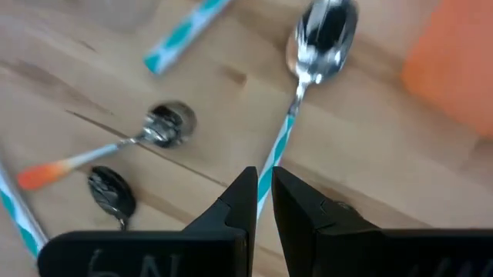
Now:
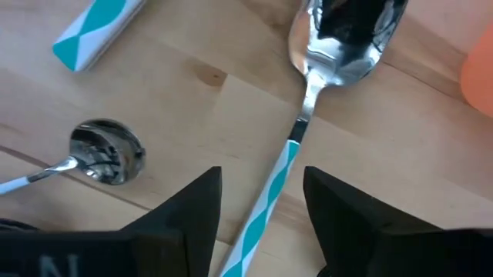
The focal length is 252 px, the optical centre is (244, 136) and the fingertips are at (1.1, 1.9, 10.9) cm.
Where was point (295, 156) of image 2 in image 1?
[291, 126]
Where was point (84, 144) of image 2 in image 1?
[157, 117]
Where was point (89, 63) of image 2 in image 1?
[166, 69]
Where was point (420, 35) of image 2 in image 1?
[372, 46]
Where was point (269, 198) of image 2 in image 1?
[275, 156]
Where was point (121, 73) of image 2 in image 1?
[182, 76]
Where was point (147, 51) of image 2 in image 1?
[199, 62]
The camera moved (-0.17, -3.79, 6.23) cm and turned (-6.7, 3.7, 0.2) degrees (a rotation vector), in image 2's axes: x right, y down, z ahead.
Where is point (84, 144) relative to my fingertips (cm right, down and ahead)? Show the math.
In image 1: (157, 117)
Lens distortion: small
Without the rotation = (157, 117) rotated by (6.7, -3.7, -0.2) degrees = (137, 86)
Shift in y = 86 − 144 = -58 px
Pixels from centre = 86 − 136 = -50 px
Depth = (focal length × move down − pixels from centre × move ahead) / shift = (252 × (-3.79) − (-50) × 6.23) / (-58) = (-955.08 − (-311.5)) / (-58) = -643.58 / (-58) = 11.1 cm
Right of the camera ≈ -7.2 cm
Down from the camera ≈ 0.4 cm
Offset = (right, down, depth) − fingertips = (-7.2, 0.4, 11.1) − (1.1, 1.9, 10.9) = (-8.3, -1.5, 0.2) cm
Between the fingers? no
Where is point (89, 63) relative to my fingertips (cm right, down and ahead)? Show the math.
In image 1: (166, 69)
Lens distortion: small
Without the rotation = (166, 69) rotated by (6.7, -3.7, -0.2) degrees = (144, 35)
Shift in x = 144 − 89 = 55 px
Pixels from centre = 144 − 244 = -100 px
Depth = (focal length × move right − pixels from centre × move ahead) / shift = (252 × (-0.17) − (-100) × 6.23) / 55 = (-42.84 − (-623)) / 55 = 580.16 / 55 = 10.5 cm
Right of the camera ≈ -6.6 cm
Down from the camera ≈ -3.1 cm
Offset = (right, down, depth) − fingertips = (-6.6, -3.1, 10.5) − (1.1, 1.9, 10.9) = (-7.7, -5.0, -0.4) cm
Between the fingers? no
